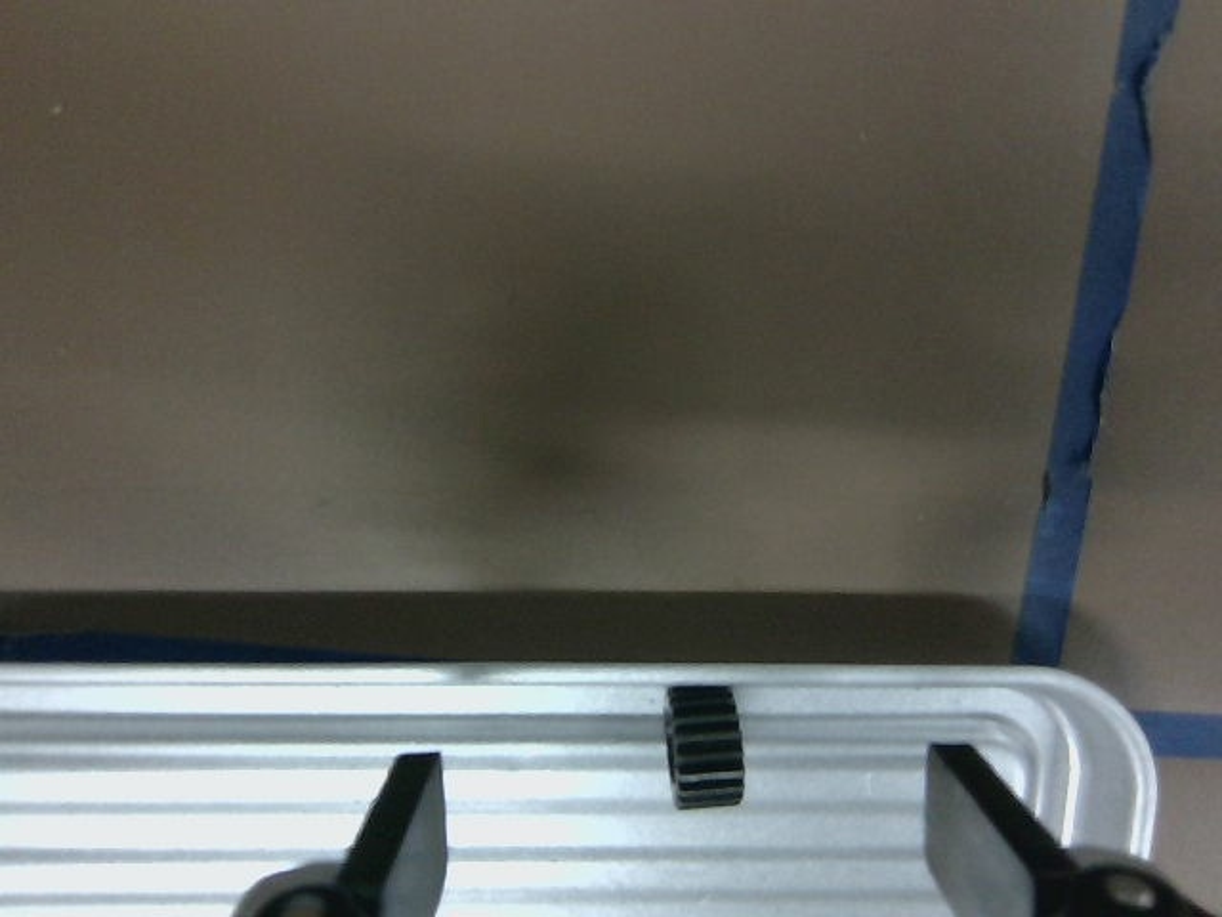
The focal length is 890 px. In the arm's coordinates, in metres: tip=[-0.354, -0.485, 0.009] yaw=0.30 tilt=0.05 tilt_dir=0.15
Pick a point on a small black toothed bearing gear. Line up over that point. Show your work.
Small black toothed bearing gear: pixel (701, 711)
Where the gripper would land: (678, 771)
Error right in the picture ≈ 0.005 m
Error up in the picture ≈ 0.010 m
Picture right, in the arm's axes = (cos(yaw), sin(yaw)) = (cos(0.30), sin(0.30)) = (0.955, 0.296)
Picture up, in the arm's axes = (-sin(yaw), cos(yaw)) = (-0.296, 0.955)
Move = error right * picture right + error up * picture up = 0.005 * (0.955, 0.296) + 0.010 * (-0.296, 0.955) = (0.002, 0.011) m
Goal = tip + move = (-0.354, -0.485) + (0.002, 0.011) = (-0.352, -0.474) m
Length of the move = sqrt(0.002^2 + 0.011^2) = 0.011 m
Lined up before moving (within 0.02 m)? 0.011 < 0.02, so yes
